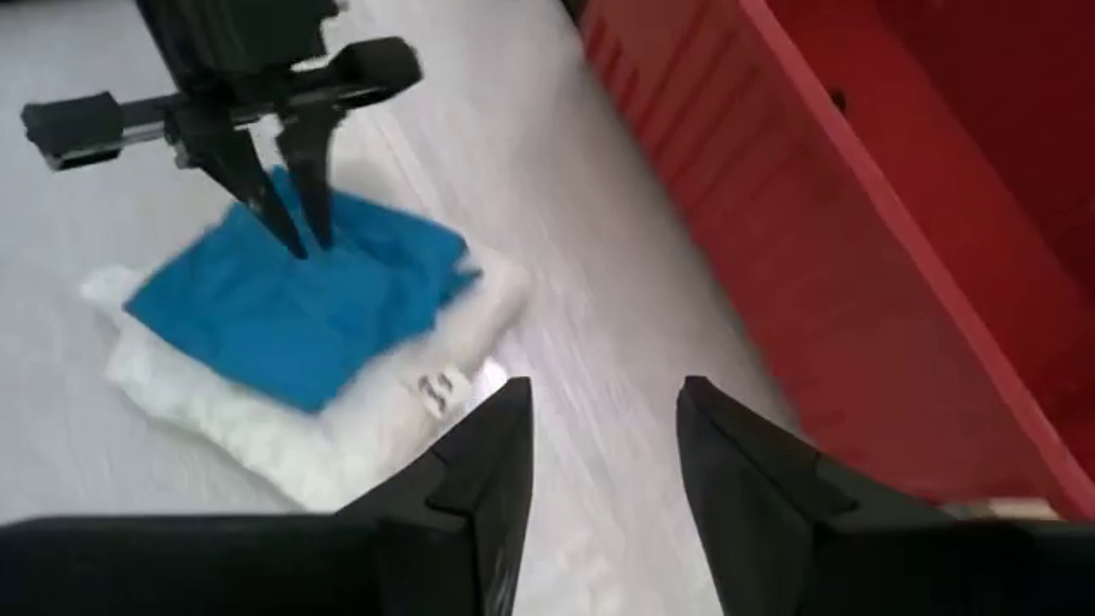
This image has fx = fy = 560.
Input: What does the white tag measure across?
(A) 24 millimetres (B) 38 millimetres
Output: B
Input: depth from camera for the cloth at pixel (325, 454)
(A) 123 millimetres (B) 751 millimetres (C) 411 millimetres (D) 224 millimetres
Output: C
